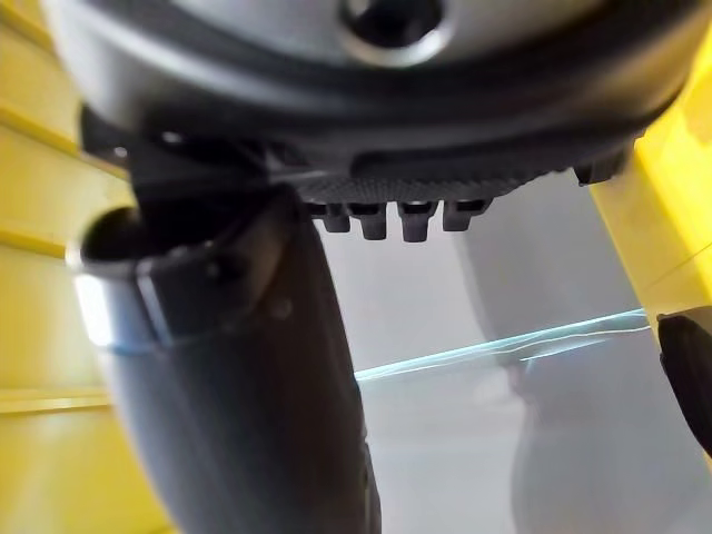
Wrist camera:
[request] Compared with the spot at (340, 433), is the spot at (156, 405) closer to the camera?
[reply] Yes
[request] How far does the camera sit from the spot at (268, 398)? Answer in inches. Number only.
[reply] 2.8
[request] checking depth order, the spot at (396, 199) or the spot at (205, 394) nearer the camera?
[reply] spot at (205, 394)
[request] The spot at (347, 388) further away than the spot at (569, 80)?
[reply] Yes
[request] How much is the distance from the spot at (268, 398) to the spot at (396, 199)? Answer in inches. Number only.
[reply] 2.3
